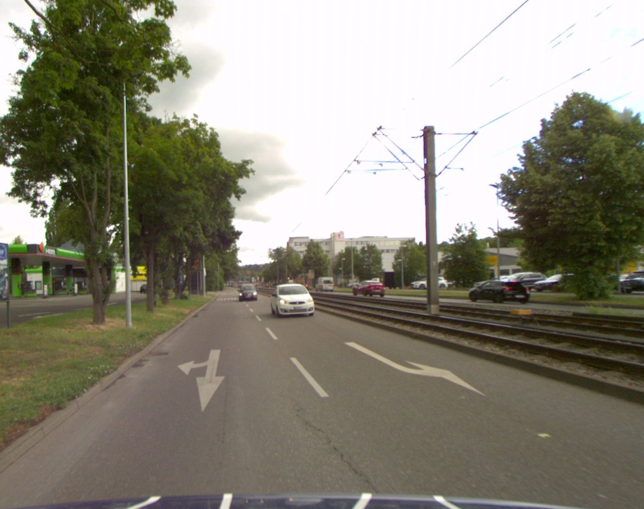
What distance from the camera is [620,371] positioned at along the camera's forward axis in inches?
309

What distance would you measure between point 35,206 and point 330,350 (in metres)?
10.6

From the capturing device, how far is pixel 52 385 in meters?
5.37

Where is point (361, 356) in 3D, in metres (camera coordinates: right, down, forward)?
(0.75, 2.28, 9.35)

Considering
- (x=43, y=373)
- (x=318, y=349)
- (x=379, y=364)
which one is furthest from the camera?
(x=318, y=349)

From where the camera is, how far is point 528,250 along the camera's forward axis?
1168 inches

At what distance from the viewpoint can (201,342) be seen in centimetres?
1172

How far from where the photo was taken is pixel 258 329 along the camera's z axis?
595 inches

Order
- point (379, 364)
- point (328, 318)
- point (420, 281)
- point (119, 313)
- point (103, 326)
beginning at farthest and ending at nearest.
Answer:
1. point (420, 281)
2. point (328, 318)
3. point (119, 313)
4. point (103, 326)
5. point (379, 364)

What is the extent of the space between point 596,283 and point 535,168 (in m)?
7.22

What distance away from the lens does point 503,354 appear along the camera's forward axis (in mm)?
9025

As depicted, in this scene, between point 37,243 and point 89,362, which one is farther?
point 37,243

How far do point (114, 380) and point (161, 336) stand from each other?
5.66 metres

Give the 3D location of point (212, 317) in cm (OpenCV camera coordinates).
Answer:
(-590, 330, 2073)

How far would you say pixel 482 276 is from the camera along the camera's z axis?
163 ft

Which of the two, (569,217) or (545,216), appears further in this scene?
(545,216)

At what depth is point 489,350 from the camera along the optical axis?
9.49 metres

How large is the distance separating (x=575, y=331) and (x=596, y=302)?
1591cm

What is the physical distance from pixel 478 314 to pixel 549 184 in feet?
32.5

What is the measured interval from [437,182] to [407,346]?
8979 mm

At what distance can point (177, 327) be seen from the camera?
1458 cm

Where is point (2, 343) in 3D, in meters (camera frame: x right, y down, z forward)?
(-7.65, 2.11, 8.23)

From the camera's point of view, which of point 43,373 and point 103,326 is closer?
point 43,373
